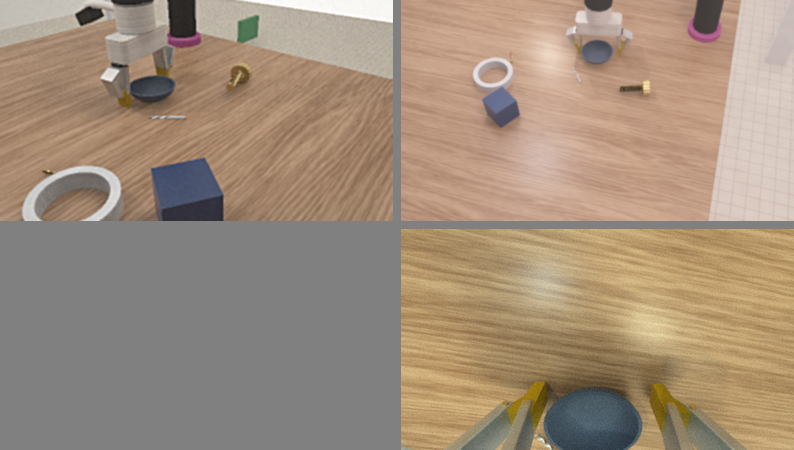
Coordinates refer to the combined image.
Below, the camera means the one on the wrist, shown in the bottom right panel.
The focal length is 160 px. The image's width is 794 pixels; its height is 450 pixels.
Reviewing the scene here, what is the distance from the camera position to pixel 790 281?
108mm

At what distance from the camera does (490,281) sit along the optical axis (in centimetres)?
10.9

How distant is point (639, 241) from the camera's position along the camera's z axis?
3.90 inches

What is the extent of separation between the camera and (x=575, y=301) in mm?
114

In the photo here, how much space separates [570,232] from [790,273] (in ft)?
0.480

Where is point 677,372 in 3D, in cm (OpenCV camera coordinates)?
(7.0, 2.9, 14.0)

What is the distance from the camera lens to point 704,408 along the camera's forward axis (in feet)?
0.514

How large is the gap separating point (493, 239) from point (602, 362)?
11.2cm

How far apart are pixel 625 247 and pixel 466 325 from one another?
128mm

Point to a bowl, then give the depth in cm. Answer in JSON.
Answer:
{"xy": [593, 421], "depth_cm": 15.9}

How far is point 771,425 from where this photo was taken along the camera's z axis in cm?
16.7

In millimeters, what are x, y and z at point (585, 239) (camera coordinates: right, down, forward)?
(-7, -62, 99)

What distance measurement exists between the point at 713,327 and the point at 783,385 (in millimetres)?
97

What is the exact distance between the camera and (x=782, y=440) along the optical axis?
0.177m

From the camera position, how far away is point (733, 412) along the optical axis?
0.159 metres
